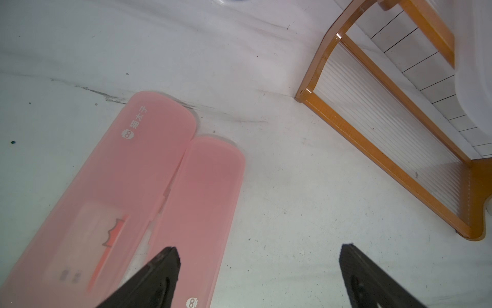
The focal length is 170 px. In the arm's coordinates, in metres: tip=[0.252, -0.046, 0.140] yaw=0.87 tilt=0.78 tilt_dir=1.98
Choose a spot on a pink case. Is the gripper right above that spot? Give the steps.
Pink case: at (70, 266)
Spot straight below the gripper: (213, 222)
Error right in the picture ≈ -0.121 m
Error up in the picture ≈ -0.027 m
Picture right, in the arm's axes = (cos(yaw), sin(yaw)) = (cos(0.87), sin(0.87)) = (0.645, 0.764)
Picture up, in the arm's axes = (-sin(yaw), cos(yaw)) = (-0.764, 0.645)
Move = error right * picture right + error up * picture up = -0.121 * (0.645, 0.764) + (-0.027) * (-0.764, 0.645) = (-0.057, -0.110) m
Goal = tip + move = (0.252, -0.046) + (-0.057, -0.110) = (0.195, -0.156) m
Distance to move = sqrt((-0.057)^2 + (-0.110)^2) = 0.124 m
Lined up (within 0.02 m)? 0.124 >= 0.02, so no
